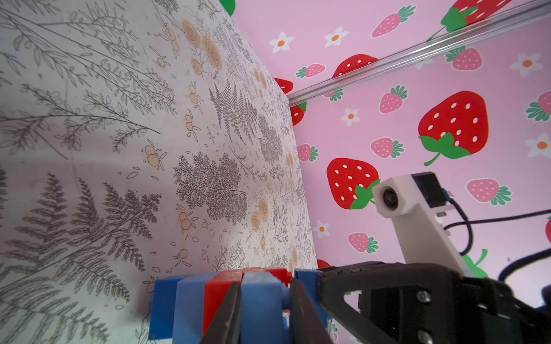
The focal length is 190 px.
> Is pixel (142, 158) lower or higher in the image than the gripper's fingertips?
Higher.
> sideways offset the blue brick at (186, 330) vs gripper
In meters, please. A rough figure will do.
Left: 0.05 m.
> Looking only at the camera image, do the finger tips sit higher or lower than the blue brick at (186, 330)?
Higher.
